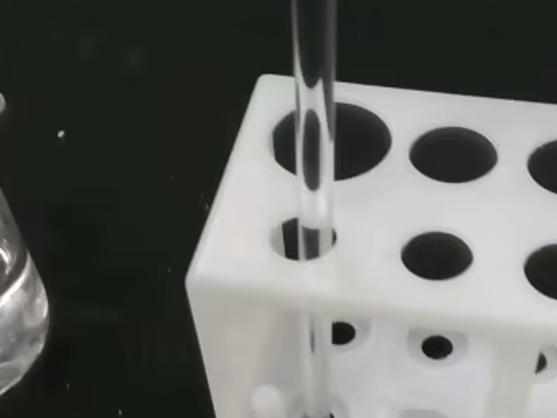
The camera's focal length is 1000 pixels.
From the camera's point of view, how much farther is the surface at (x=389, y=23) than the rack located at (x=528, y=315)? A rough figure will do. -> Approximately 21 centimetres.
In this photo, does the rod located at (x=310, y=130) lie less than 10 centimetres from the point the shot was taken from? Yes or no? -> no
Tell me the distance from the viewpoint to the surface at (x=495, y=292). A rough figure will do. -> Around 21 centimetres.
